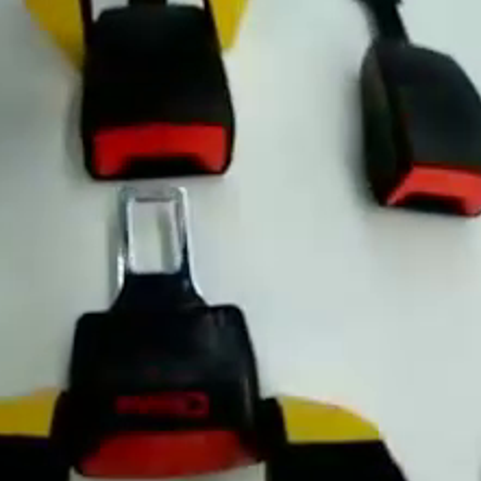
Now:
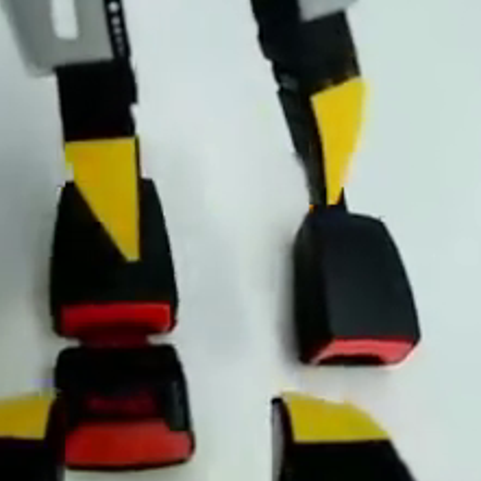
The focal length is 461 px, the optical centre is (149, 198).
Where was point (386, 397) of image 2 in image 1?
[462, 257]
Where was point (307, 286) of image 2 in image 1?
[379, 115]
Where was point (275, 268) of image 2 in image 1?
[339, 105]
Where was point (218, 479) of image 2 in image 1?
[286, 343]
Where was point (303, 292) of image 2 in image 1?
[374, 125]
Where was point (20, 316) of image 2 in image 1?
[48, 155]
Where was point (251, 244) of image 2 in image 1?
[310, 80]
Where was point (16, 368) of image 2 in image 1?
[41, 212]
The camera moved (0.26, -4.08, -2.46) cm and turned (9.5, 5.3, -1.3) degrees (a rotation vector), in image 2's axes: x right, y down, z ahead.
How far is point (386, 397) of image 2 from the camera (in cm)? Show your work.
In image 1: (462, 257)
Lens distortion: too large to triangulate
Estimated depth ≈ 17.4 cm
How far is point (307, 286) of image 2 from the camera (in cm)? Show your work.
In image 1: (379, 115)
Lens distortion: too large to triangulate
Estimated depth ≈ 18.9 cm
